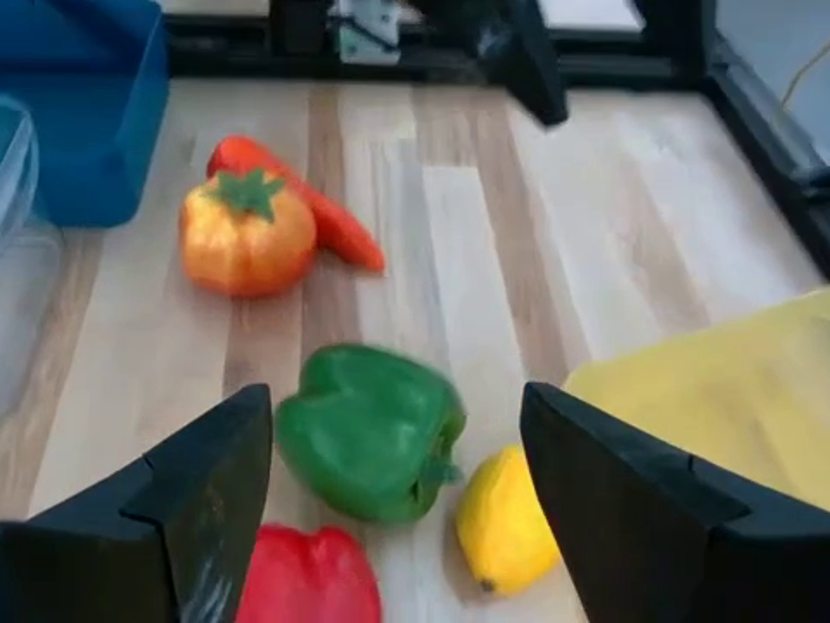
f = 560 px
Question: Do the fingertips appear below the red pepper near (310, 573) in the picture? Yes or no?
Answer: No.

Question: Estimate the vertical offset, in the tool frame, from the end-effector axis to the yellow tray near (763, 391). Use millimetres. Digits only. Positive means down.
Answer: 102

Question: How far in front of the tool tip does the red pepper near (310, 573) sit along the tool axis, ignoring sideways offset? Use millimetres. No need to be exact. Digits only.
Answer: 60

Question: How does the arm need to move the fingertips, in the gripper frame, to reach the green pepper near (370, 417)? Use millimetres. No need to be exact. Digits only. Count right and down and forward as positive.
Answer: -1, 67, 109

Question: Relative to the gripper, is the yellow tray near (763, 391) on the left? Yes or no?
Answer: No.

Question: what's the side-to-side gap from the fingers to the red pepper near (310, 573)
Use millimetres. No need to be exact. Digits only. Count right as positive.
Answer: -24

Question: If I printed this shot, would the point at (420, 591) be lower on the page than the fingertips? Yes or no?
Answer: Yes.

